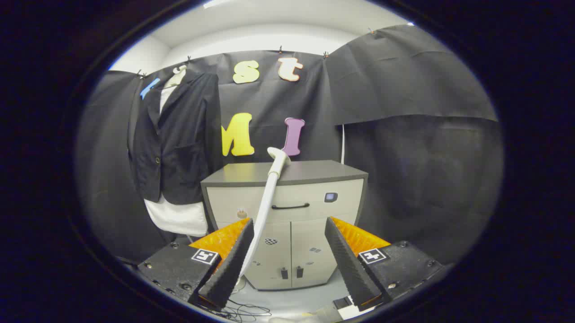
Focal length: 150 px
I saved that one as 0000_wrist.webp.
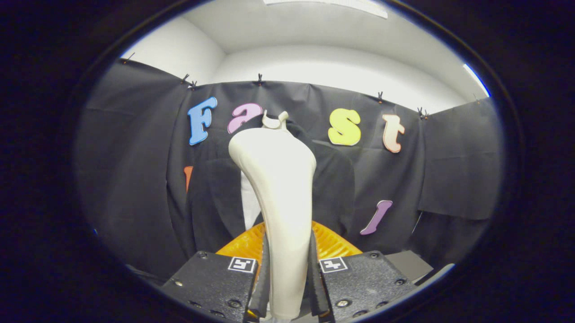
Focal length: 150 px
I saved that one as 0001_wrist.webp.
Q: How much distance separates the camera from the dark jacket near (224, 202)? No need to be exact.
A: 10 inches or so.
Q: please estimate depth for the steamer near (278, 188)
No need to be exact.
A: It's 4 inches away.
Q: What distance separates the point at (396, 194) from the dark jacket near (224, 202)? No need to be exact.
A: roughly 35 inches
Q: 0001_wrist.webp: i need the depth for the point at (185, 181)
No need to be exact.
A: I'd say 31 inches.
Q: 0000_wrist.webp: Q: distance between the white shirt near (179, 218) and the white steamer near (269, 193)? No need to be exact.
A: Somewhere around 16 inches.
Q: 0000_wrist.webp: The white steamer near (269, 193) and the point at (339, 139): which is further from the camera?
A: The farther one is the point at (339, 139).
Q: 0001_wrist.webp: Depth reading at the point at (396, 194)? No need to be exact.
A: Roughly 28 inches from the viewpoint.
